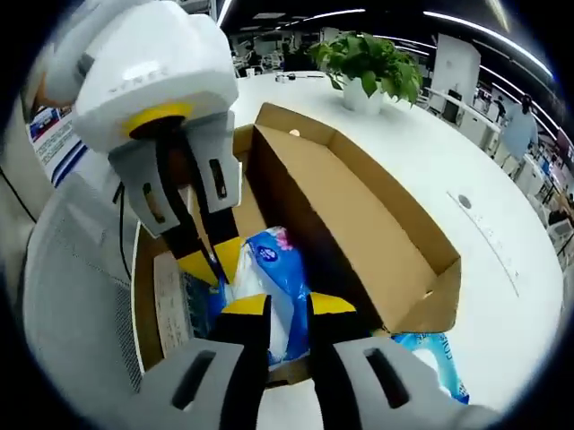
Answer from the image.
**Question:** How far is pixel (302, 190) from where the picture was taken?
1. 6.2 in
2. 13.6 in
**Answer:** 1.

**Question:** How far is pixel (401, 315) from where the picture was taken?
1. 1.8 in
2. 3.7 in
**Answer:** 2.

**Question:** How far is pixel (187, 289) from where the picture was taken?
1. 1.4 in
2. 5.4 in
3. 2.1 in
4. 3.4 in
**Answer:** 2.

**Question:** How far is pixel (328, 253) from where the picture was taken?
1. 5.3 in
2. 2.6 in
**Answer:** 1.

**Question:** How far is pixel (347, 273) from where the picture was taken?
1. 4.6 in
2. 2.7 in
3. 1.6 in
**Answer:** 1.

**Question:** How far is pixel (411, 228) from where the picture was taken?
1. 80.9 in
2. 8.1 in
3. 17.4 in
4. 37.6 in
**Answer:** 2.

